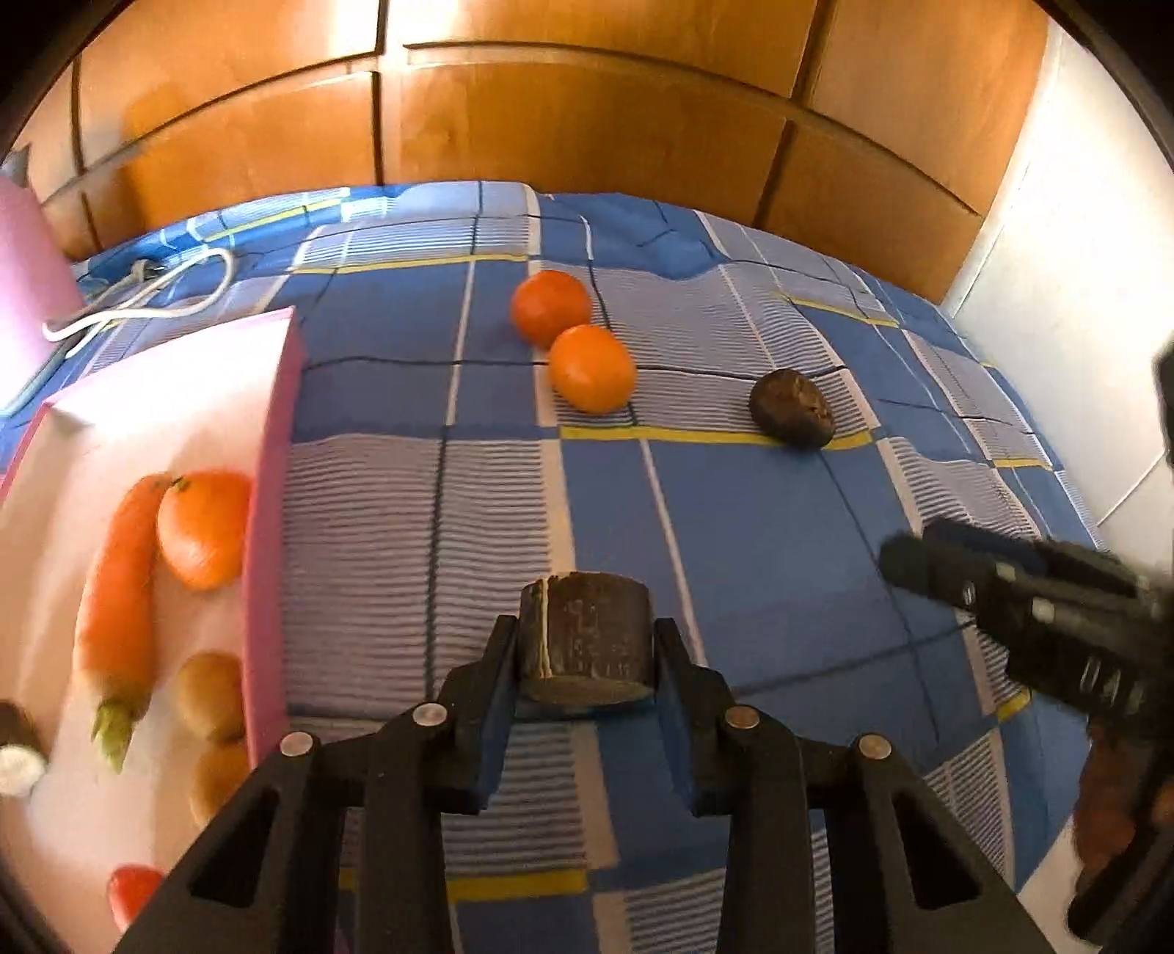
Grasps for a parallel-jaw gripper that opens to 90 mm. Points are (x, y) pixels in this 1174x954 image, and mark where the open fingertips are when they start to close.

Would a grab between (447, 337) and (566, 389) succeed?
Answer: No

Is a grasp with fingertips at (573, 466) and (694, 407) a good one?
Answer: No

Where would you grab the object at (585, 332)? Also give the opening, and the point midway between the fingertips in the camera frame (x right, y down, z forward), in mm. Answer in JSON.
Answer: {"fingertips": [[521, 376], [657, 401]], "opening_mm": 59, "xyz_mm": [3, -52, 187]}

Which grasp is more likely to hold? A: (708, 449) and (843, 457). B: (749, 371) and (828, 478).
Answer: B

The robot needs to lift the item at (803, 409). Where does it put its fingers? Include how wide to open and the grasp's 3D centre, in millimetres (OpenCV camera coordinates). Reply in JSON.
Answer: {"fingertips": [[731, 385], [846, 457]], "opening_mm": 68, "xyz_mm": [100, -44, 200]}

